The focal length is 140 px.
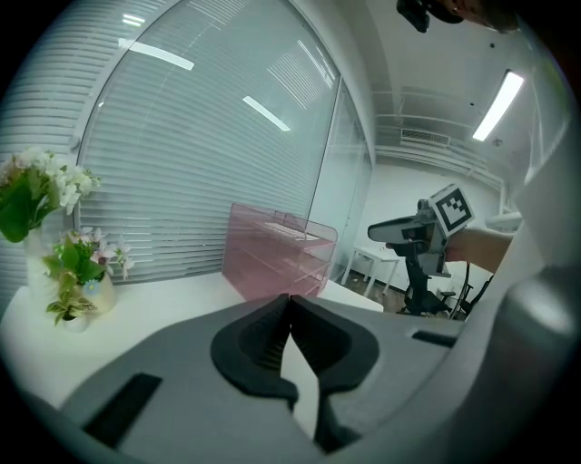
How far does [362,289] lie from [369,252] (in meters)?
0.88

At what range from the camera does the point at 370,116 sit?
1844 millimetres

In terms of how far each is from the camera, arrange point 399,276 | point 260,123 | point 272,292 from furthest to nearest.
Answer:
point 399,276 > point 260,123 > point 272,292

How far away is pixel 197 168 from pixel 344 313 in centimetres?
50.1

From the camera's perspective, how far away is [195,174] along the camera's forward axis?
0.36m

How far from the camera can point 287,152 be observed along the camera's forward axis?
2.105 ft

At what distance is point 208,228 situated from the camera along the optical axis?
1.473 feet

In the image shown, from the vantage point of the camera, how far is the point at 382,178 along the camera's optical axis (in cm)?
288.5

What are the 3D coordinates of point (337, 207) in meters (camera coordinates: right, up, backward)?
(0.515, 0.242, -1.453)

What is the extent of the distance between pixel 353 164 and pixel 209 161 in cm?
175.0

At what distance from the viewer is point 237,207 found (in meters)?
0.45

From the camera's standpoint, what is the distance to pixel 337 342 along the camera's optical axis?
0.06m

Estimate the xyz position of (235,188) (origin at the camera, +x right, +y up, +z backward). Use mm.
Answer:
(-209, 157, -490)

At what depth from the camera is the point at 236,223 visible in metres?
0.45

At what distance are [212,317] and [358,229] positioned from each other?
11.439 ft

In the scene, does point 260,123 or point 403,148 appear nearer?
point 260,123

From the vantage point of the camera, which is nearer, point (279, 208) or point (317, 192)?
point (279, 208)

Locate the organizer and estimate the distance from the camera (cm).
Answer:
[272,257], 36.1 cm
